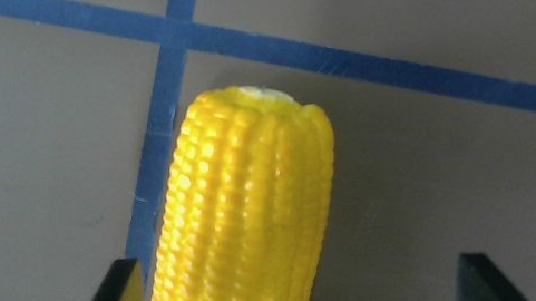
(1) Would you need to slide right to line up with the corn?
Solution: No
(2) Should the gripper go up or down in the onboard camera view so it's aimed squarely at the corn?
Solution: Up
